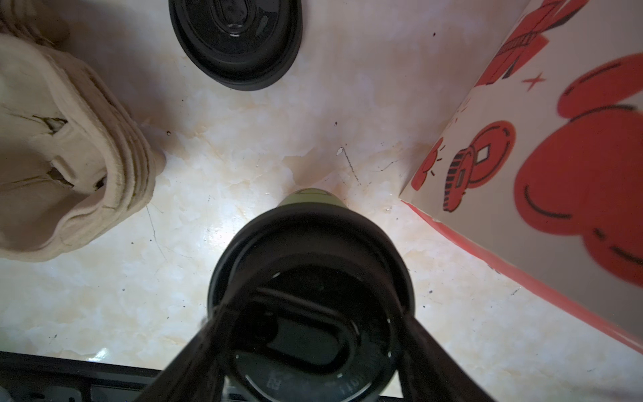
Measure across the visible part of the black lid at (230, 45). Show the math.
Physical size ≈ 8.1 cm
Edges: (181, 45), (299, 45)
Apparent size = 299 - 181 = 118 px
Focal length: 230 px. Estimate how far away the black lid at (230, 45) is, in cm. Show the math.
Depth = focal length × physical size / apparent size = 230 × 8.1 / 118 = 15.8 cm
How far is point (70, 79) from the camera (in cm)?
12.0
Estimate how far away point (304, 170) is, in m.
0.19
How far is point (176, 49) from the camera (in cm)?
17.4
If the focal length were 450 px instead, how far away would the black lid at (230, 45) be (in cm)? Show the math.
Depth = focal length × physical size / apparent size = 450 × 8.1 / 118 = 30.9 cm
